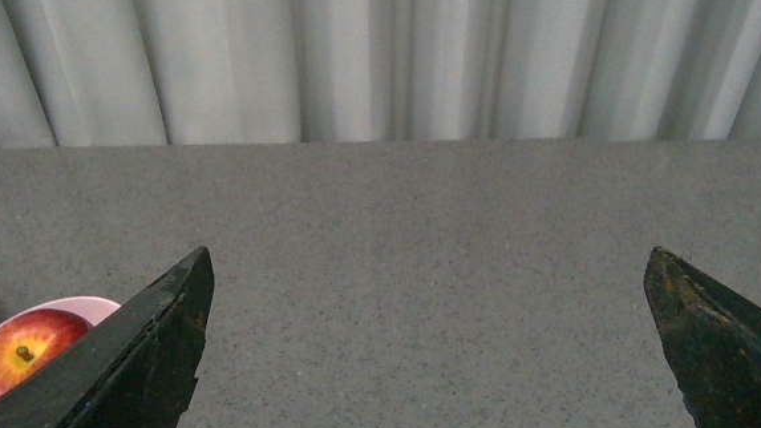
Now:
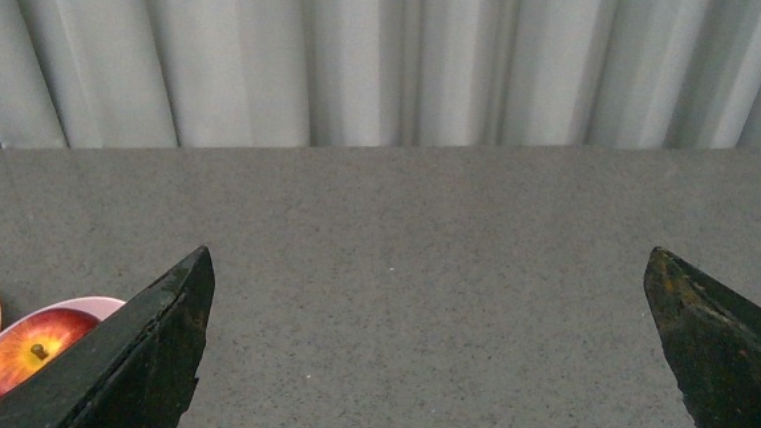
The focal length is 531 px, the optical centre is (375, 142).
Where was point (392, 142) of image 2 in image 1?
[384, 137]
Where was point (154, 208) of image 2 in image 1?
[144, 206]
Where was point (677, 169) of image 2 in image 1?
[670, 161]
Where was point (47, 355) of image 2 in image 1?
[32, 357]
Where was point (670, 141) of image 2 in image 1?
[662, 133]
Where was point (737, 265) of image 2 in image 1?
[729, 255]
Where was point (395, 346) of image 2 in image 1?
[386, 341]
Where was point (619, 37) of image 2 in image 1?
[610, 29]
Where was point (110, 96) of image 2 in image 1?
[98, 94]
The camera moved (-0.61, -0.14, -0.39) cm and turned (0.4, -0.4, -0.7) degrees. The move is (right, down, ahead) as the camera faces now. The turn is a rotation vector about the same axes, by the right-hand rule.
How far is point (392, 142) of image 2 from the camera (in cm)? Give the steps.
Match in image 1: (384, 137)
Lens distortion: small
Without the rotation = (384, 137) rotated by (-0.4, 0.4, 0.7) degrees = (388, 141)
Shift in x = 388 - 392 = -4 px, too small to triangulate
Depth: about 73.2 cm
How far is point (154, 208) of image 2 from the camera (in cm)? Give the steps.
Match in image 1: (144, 206)
Lens distortion: small
Without the rotation = (144, 206) rotated by (-0.4, 0.4, 0.7) degrees = (147, 207)
Shift in x = 147 - 154 = -7 px, too small to triangulate
Depth: about 58.3 cm
